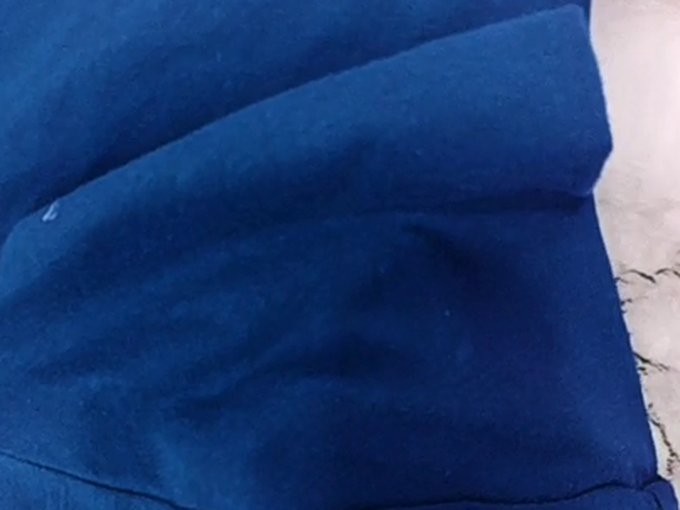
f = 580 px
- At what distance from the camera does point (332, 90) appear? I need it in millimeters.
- 103 millimeters
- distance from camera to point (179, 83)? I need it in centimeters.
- 11.6 centimeters
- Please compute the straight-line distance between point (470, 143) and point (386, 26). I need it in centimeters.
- 3.1 centimeters
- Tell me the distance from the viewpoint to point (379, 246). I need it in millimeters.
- 103 millimeters
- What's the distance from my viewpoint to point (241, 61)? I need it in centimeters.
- 11.5 centimeters
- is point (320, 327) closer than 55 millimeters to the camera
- Nope
